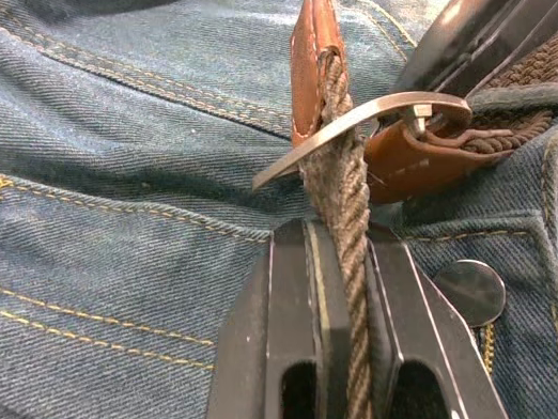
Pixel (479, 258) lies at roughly 9 cm from the camera.
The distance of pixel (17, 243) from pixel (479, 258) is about 11 cm.
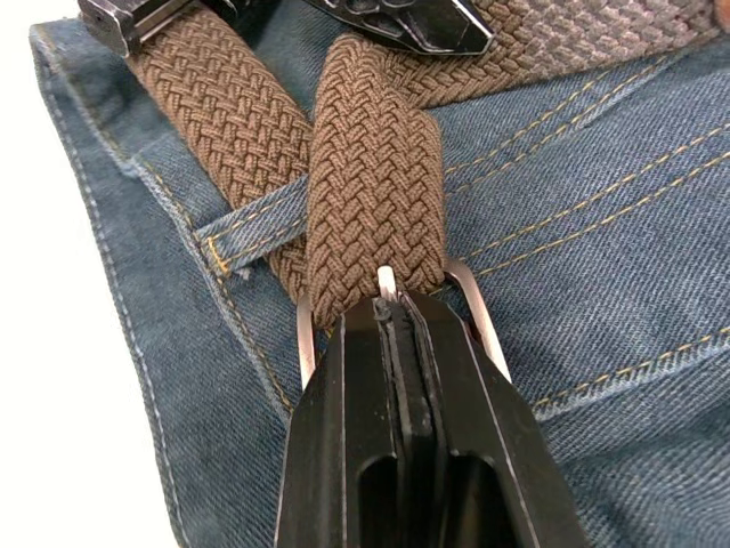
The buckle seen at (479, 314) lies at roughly 9 cm from the camera.
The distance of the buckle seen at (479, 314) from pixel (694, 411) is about 4 cm.
